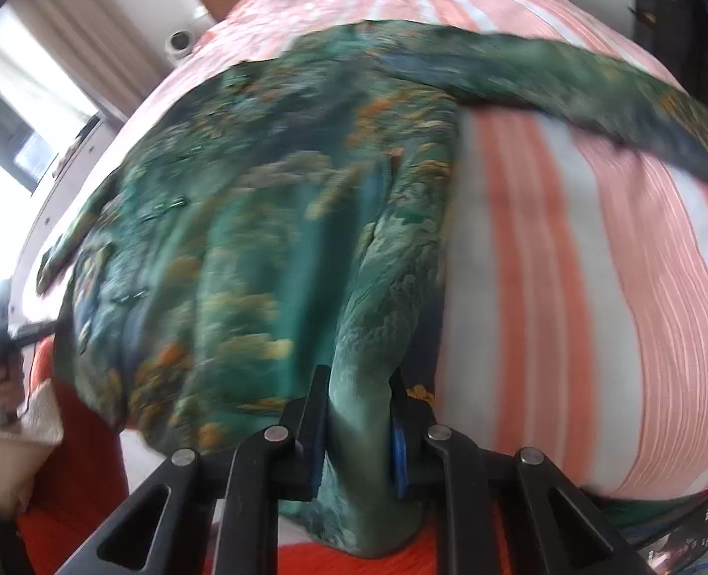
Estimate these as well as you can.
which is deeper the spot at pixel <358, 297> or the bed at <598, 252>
The bed at <598, 252> is more distant.
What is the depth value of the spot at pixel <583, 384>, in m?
Around 0.107 metres.
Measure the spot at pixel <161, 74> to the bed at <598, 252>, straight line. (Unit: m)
I get 3.041 metres.
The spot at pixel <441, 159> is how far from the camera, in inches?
I'd say 5.9 inches.
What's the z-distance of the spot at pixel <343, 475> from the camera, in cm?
The spot at pixel <343, 475> sits about 8.0 centimetres away.
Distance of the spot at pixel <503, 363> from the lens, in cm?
It's 12.5 centimetres away.
